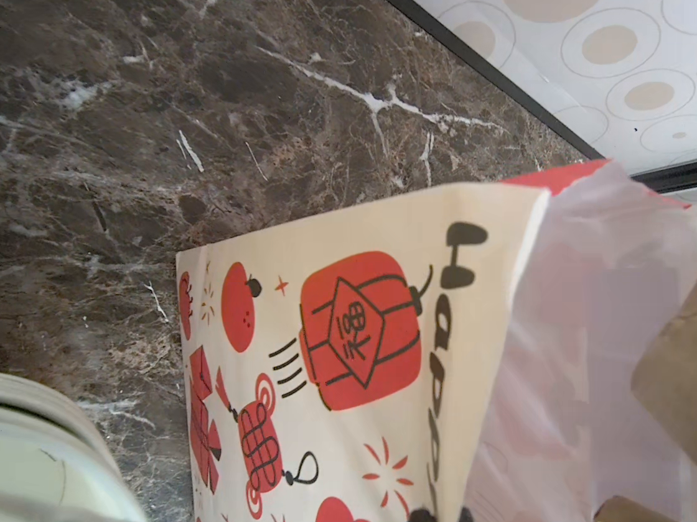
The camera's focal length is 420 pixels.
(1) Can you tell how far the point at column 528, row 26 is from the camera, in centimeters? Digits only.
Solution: 44.9
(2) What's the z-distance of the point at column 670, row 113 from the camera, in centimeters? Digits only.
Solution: 51.1
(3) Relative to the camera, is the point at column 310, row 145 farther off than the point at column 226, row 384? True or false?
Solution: True.
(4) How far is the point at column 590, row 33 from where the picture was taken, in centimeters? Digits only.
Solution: 43.5
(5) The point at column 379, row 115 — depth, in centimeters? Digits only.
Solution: 39.2
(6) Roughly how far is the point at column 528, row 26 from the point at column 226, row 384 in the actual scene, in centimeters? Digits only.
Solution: 45.9
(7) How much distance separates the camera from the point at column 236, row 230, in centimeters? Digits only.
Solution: 32.2
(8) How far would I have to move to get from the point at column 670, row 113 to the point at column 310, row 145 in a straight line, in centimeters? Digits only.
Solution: 50.2
